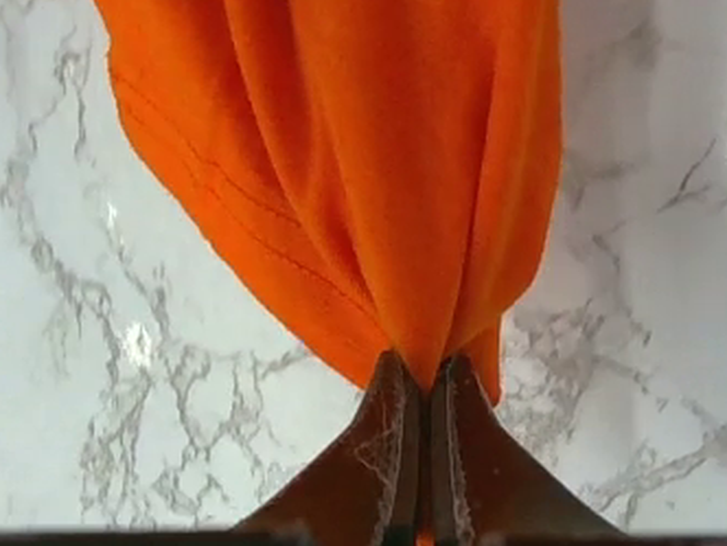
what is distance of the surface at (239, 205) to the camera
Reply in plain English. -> Approximately 15.0 cm.
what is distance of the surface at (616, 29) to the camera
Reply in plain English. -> Approximately 15.6 cm.
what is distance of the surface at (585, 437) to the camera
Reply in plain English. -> Approximately 18.9 cm.
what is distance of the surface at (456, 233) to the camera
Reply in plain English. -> Approximately 12.8 cm.
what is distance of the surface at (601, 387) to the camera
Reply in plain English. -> Approximately 18.4 cm.
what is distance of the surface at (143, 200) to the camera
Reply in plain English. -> Approximately 20.3 cm.
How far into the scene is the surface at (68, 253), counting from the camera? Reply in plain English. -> Roughly 21.6 cm.
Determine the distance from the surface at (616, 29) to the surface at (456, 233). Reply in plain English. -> Around 5.9 cm, point to point.
